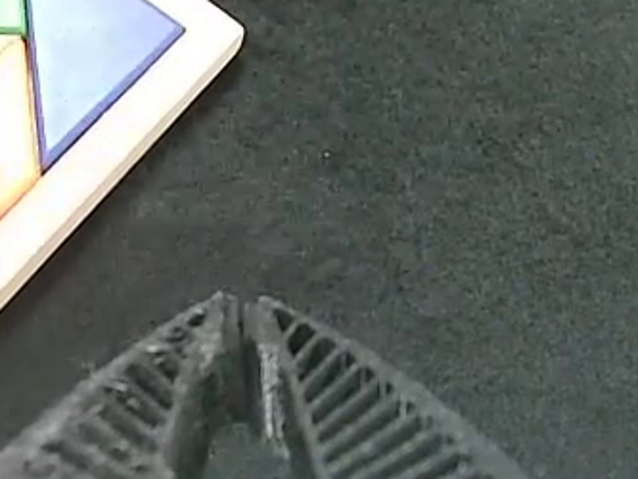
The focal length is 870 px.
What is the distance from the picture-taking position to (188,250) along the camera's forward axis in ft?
0.613

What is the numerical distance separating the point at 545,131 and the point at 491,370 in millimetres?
67

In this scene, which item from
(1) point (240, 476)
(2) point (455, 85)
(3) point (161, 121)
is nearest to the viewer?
(1) point (240, 476)

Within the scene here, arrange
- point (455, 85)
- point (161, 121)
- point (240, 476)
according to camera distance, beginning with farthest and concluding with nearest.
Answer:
1. point (455, 85)
2. point (161, 121)
3. point (240, 476)

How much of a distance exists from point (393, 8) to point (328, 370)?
0.141 meters

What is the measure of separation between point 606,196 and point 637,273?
2.1 cm

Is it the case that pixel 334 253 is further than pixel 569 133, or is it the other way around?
pixel 569 133

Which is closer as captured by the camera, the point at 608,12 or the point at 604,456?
the point at 604,456

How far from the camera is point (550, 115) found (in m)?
0.227

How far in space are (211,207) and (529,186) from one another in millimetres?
80

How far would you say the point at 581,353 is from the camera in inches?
8.05

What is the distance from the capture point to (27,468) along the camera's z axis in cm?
9.3

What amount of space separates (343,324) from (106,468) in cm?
10.1

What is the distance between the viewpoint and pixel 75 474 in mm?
93

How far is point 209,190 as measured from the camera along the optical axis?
0.193 meters

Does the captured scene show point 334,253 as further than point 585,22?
No

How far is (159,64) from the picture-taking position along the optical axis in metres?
0.198

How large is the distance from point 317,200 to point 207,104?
0.112ft

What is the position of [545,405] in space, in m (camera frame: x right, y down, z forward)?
(0.050, 0.037, 0.197)

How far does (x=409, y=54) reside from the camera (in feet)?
0.728

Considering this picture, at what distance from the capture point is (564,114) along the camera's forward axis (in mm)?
229

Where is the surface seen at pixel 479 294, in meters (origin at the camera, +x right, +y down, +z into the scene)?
(0.037, 0.012, 0.203)

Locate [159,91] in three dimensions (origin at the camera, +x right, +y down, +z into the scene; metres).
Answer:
(-0.036, -0.034, 0.196)
